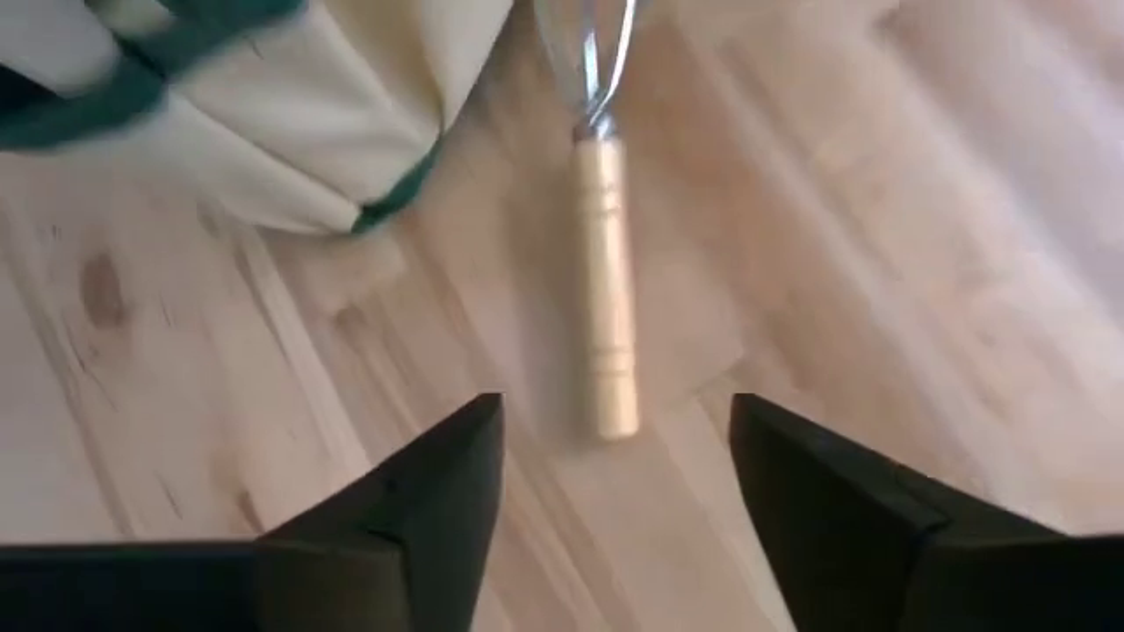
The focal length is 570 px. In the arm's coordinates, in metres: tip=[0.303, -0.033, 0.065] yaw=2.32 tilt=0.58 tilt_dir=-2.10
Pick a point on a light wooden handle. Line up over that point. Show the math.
Light wooden handle: pixel (605, 288)
Spot straight below the gripper: (647, 418)
Gap right in the picture ~ -0.013 m
Gap up in the picture ~ 0.042 m
Picture right, in the arm's axes = (cos(yaw), sin(yaw)) = (cos(2.32), sin(2.32)) = (-0.681, 0.732)
Picture up, in the arm's axes = (-sin(yaw), cos(yaw)) = (-0.732, -0.681)
Move = gap right * picture right + gap up * picture up = -0.013 * (-0.681, 0.732) + 0.042 * (-0.732, -0.681) = (-0.022, -0.038) m
Target = tip + move = (0.303, -0.033) + (-0.022, -0.038) = (0.281, -0.071) m
Distance to move = sqrt((-0.022)**2 + (-0.038)**2) = 0.044 m
Lined up before the move (within 0.02 m)? 0.044 >= 0.02, so no
